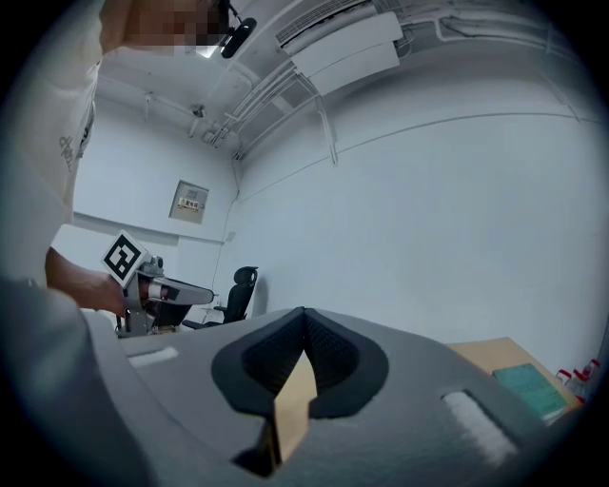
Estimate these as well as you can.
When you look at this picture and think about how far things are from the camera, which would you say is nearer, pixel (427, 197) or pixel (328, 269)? Pixel (427, 197)
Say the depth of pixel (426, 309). Around 55.8 centimetres
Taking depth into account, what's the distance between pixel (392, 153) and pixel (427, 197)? Around 39.4 centimetres
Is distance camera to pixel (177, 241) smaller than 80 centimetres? No
